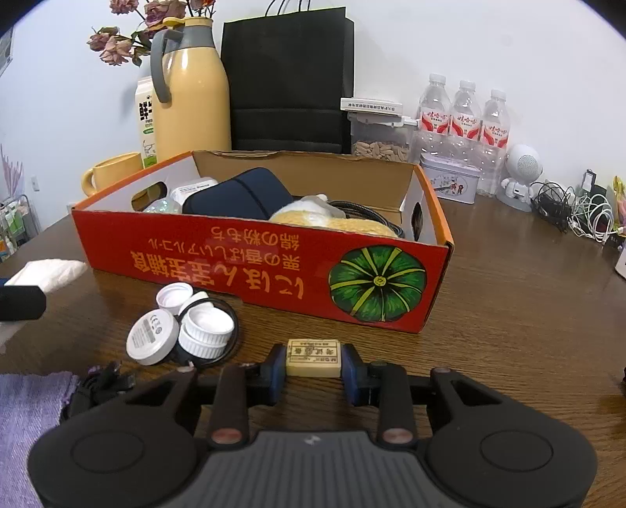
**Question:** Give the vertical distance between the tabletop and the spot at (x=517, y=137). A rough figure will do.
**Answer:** 5 inches.

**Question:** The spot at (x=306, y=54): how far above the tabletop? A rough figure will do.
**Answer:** 9 inches.

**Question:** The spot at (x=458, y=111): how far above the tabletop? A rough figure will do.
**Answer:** 6 inches.

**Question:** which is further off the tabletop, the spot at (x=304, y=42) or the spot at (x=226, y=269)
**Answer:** The spot at (x=304, y=42).

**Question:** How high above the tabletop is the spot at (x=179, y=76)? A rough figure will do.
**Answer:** 8 inches.

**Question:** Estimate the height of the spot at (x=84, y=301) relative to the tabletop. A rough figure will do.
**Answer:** 0 inches.

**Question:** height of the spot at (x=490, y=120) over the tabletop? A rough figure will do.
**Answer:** 6 inches.

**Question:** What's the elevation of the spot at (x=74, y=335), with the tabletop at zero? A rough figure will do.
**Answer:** 0 inches.

